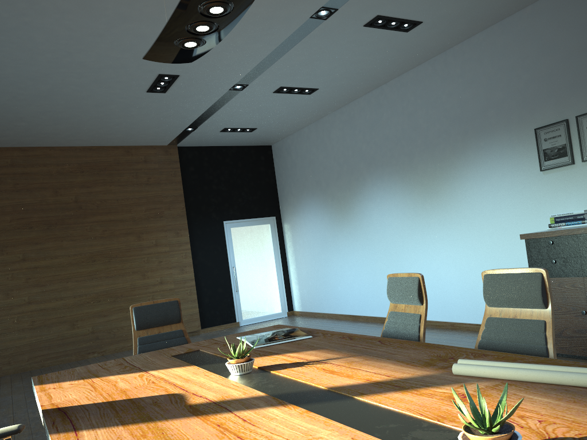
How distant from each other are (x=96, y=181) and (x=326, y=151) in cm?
417

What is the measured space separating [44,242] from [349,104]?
5.65 meters

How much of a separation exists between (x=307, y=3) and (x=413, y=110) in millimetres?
2904

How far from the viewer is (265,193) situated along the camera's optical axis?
1085cm

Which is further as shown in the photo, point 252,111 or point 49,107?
point 252,111

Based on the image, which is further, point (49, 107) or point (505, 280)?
point (49, 107)

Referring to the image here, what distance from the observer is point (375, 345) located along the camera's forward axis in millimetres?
2758

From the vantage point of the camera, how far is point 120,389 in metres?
2.53

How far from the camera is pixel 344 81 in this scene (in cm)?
735

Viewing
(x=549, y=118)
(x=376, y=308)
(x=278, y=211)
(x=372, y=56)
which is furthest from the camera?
(x=278, y=211)

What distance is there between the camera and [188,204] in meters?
9.99

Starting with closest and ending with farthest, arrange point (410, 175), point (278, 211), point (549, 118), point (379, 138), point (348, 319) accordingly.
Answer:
point (549, 118) → point (410, 175) → point (379, 138) → point (348, 319) → point (278, 211)

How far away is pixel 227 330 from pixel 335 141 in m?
4.19

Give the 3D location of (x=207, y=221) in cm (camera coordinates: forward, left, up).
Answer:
(1015, 172, 44)

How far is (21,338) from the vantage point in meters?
8.30

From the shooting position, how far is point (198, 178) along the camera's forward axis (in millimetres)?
10132

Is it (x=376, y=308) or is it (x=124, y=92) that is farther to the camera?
(x=376, y=308)

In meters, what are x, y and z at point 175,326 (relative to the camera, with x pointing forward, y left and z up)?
(4.08, 0.95, -0.67)

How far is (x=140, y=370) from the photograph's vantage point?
2.93 metres

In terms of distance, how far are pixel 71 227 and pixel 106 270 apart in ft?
3.11

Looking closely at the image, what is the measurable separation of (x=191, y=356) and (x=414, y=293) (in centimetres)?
147

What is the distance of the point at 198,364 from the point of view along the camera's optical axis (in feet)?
9.59

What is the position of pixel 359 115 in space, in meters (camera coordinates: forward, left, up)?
(8.35, -1.08, 2.11)
